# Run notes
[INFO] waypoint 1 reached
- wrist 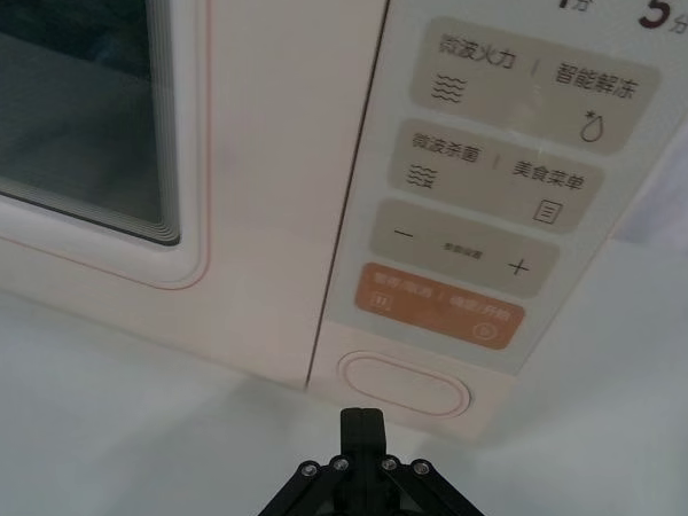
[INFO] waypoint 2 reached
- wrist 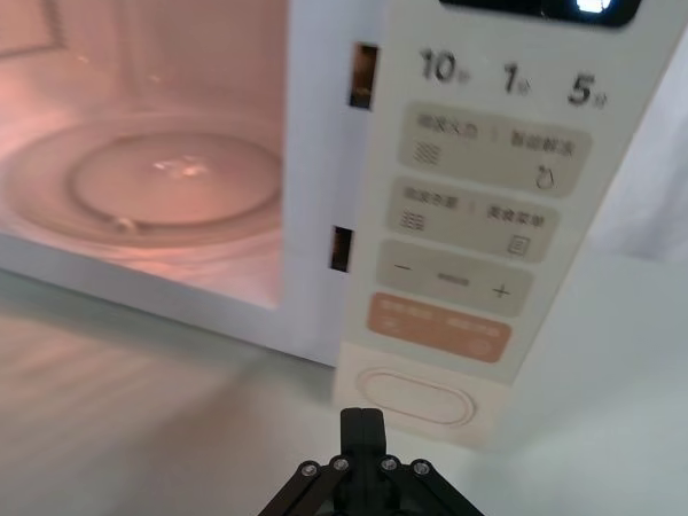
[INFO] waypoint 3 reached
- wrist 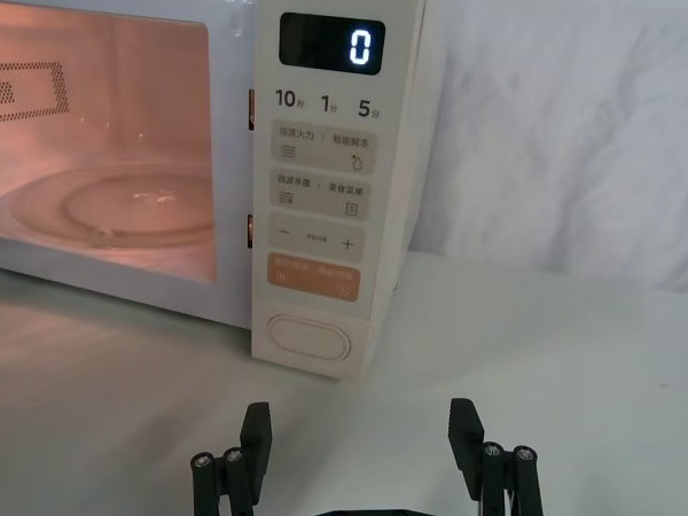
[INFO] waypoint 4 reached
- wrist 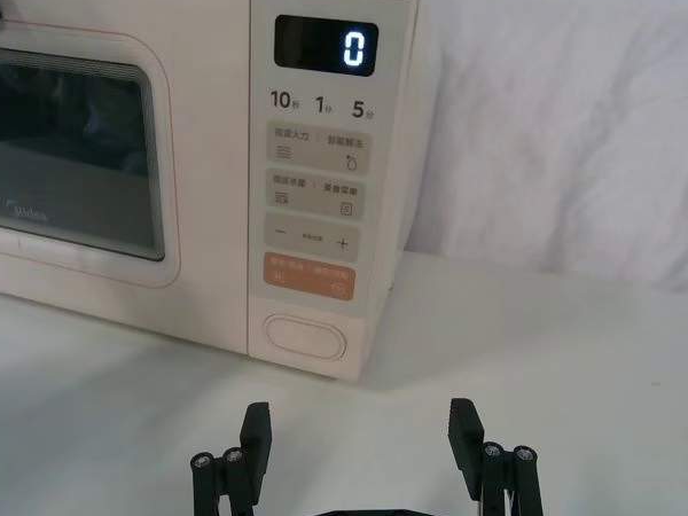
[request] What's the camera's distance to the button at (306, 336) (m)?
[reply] about 0.297m
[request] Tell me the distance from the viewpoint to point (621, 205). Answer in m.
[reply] about 0.546m
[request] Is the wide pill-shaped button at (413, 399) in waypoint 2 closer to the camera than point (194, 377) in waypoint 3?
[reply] yes
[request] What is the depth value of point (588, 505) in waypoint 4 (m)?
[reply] about 0.254m
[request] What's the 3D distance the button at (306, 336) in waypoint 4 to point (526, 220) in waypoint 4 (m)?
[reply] about 0.394m
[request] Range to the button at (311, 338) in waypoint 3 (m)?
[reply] about 0.294m
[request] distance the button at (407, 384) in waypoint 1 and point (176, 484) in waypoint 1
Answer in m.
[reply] about 0.104m
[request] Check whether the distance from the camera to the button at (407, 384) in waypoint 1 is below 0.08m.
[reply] no
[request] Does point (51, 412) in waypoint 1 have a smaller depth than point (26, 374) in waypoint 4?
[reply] yes
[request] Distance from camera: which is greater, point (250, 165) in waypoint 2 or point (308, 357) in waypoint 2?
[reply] point (250, 165) in waypoint 2
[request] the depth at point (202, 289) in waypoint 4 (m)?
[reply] about 0.304m
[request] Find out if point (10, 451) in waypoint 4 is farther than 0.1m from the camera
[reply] yes
